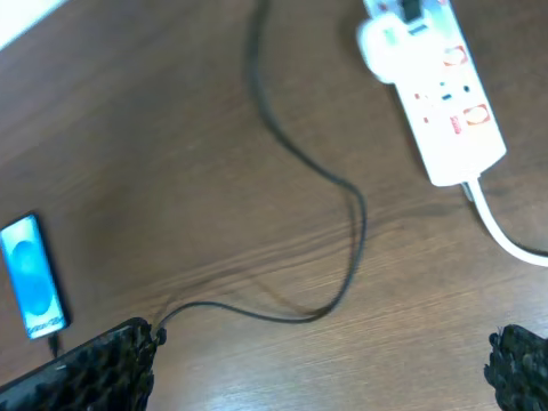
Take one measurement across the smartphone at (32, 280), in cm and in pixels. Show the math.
Actual size ≈ 15.6 cm
Endpoints: (15, 222), (49, 333)
Apparent size = √((49 − 15)² + (333 − 222)²) = 116 px
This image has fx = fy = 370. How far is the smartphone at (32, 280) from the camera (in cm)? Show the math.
Depth = focal length × actual size ÷ apparent size = 370 × 15.6 ÷ 116 = 49.8 cm
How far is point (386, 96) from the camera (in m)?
0.359
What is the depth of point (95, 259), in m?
0.468
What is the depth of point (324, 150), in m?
0.378
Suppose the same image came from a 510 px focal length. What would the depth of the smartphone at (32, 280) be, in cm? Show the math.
Depth = focal length × actual size ÷ apparent size = 510 × 15.6 ÷ 116 = 68.6 cm
